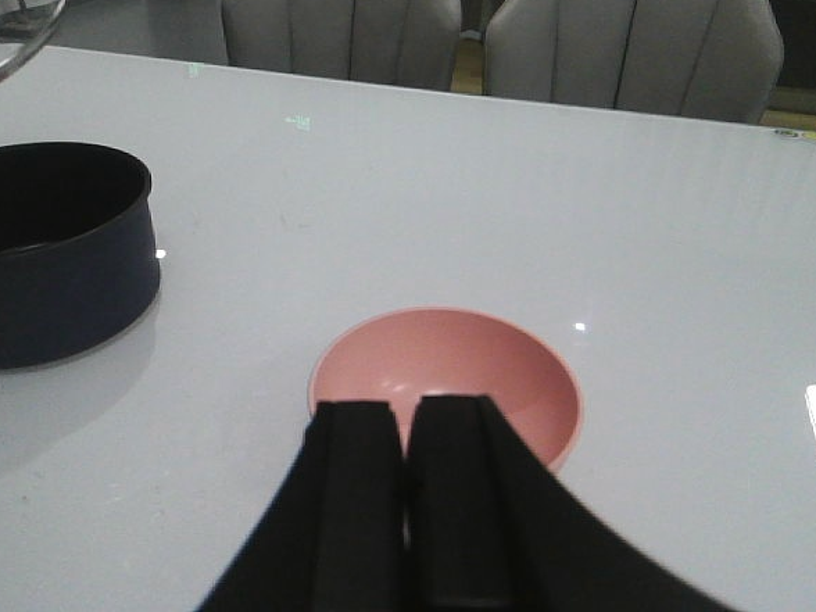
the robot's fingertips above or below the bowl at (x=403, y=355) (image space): below
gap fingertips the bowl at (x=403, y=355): 279 mm
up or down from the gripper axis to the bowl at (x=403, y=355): down
